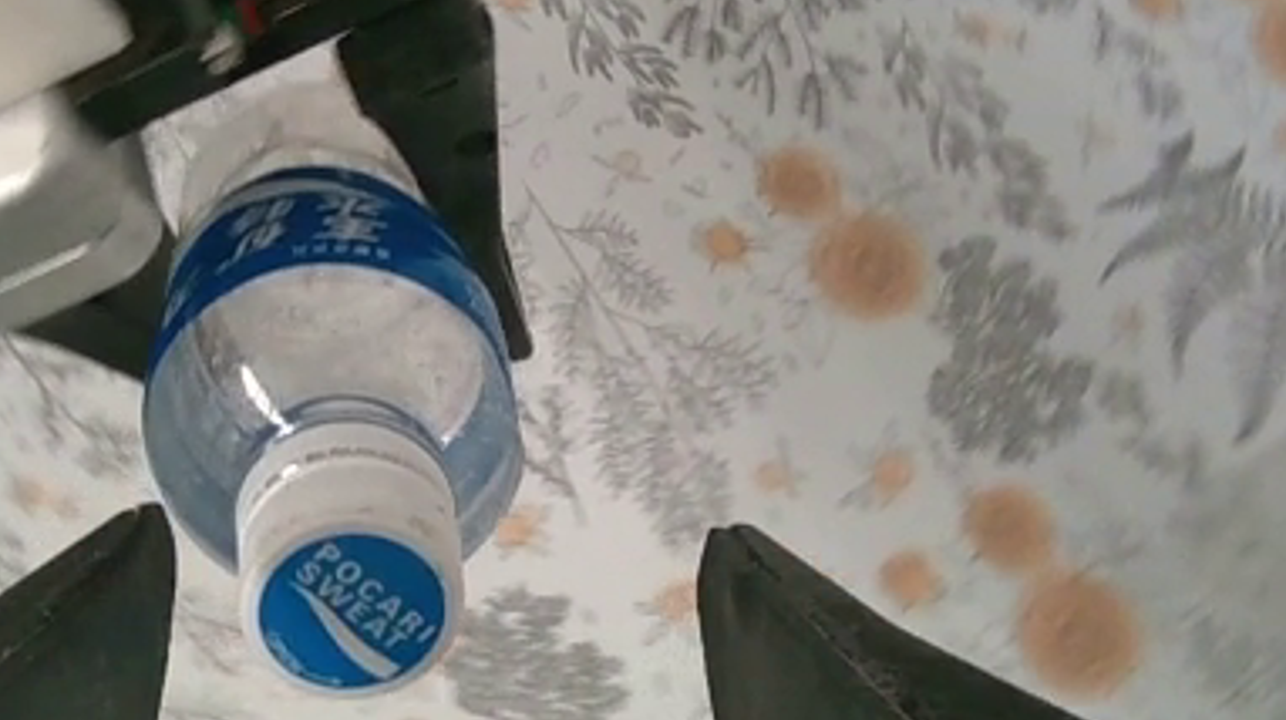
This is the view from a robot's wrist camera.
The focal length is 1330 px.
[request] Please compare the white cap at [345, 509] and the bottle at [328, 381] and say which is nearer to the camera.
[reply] The white cap.
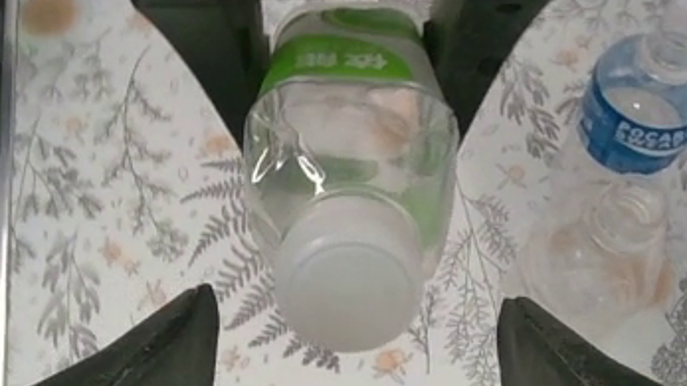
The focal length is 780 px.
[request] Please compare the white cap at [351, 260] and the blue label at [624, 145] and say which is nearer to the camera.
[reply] The white cap.
